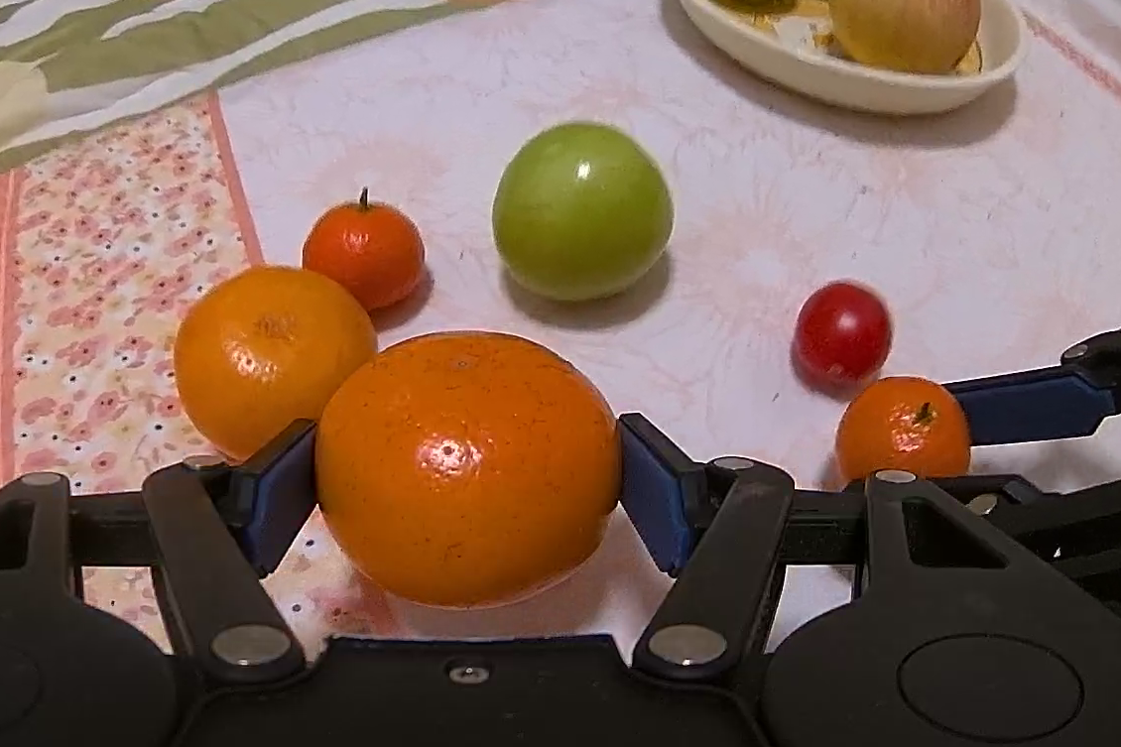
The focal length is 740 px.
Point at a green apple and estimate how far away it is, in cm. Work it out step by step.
Position in the image: (582, 208)
Edge pixels: (495, 240), (664, 183)
Size in the image = √((664 - 495)² + (240 - 183)²) = 178 px
True size ≈ 5.4 cm
Depth = focal length · true size / size in the image = 740 · 5.4 / 178 = 22.4 cm
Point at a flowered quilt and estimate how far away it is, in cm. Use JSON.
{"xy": [64, 52], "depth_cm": 70.4}
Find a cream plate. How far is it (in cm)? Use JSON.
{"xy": [787, 48], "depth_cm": 27.0}
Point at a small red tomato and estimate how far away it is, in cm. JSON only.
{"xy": [841, 325], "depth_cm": 19.7}
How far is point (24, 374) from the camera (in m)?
0.238
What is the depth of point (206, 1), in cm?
75.2
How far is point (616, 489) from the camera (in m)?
0.135
